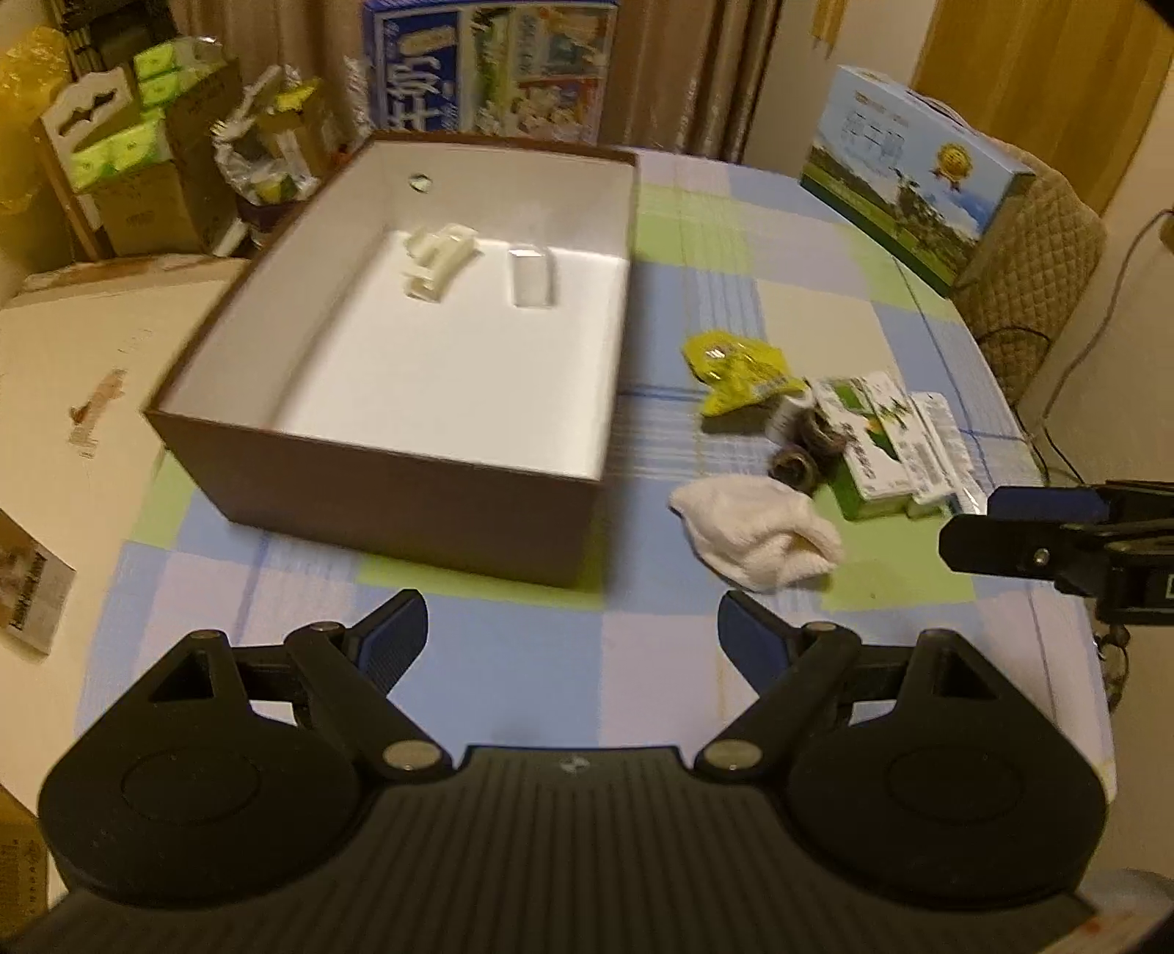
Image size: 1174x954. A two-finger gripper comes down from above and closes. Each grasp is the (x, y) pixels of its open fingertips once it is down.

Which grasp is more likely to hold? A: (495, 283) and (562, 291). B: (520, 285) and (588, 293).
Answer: A

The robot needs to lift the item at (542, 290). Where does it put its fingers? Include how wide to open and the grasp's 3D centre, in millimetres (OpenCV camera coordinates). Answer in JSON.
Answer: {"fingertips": [[489, 280], [571, 286]], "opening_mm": 72, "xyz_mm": [-39, -157, 454]}

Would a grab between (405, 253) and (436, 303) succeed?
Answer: No

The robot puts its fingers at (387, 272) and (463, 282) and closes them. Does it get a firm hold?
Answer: Yes

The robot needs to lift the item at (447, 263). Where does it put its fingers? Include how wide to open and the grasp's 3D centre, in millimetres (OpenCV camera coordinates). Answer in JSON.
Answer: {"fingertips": [[394, 265], [479, 264]], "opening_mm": 80, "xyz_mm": [-126, -183, 466]}

